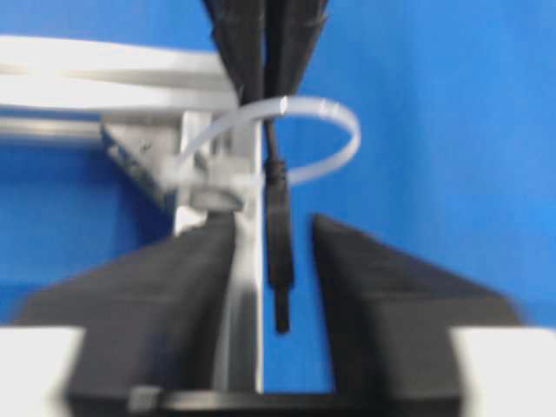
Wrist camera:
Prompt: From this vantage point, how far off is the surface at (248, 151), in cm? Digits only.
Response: 19.9

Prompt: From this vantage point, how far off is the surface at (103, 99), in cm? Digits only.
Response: 20.0

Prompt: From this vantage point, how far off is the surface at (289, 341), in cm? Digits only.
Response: 19.8

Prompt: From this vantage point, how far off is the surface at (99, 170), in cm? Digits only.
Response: 22.0

